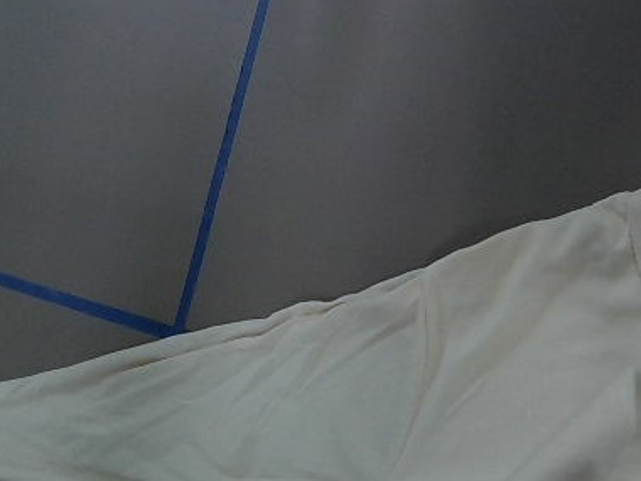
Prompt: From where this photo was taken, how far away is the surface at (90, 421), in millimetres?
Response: Around 564 millimetres

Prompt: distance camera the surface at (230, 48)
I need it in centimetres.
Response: Around 56.1 centimetres

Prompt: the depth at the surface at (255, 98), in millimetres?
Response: Around 538 millimetres

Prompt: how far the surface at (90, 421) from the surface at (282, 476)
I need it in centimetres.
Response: Around 16.9 centimetres

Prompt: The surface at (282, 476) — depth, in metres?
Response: Around 0.465 metres

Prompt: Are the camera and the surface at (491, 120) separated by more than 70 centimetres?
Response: No

